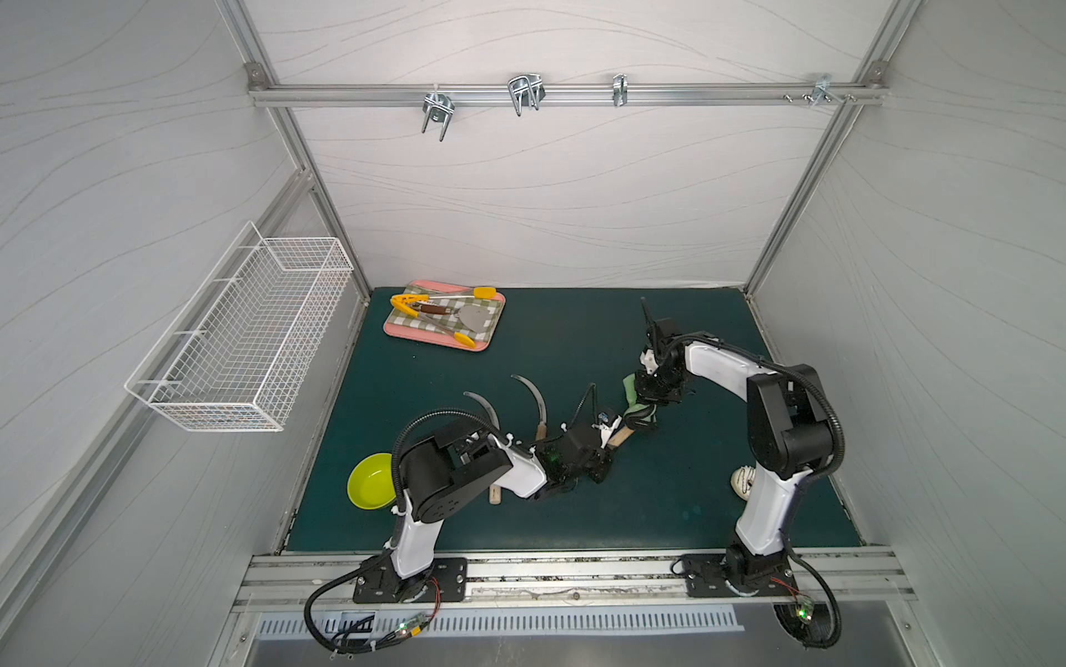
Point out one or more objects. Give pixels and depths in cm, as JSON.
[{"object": "pink plastic tray", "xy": [463, 316], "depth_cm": 114.5}, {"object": "green checkered cloth", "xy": [436, 308], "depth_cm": 117.1}, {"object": "yellow-tipped steel tongs", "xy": [487, 293], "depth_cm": 121.1}, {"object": "wooden-handled steel spatula", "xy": [476, 318], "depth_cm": 115.2}]
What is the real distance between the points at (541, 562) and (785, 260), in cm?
99.3
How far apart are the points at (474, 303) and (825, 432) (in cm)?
90.4
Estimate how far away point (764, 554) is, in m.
0.64
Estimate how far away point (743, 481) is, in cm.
84.4
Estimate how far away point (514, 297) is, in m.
1.21
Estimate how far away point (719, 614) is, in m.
0.72
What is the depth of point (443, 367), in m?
1.09
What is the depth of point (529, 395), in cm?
100.3
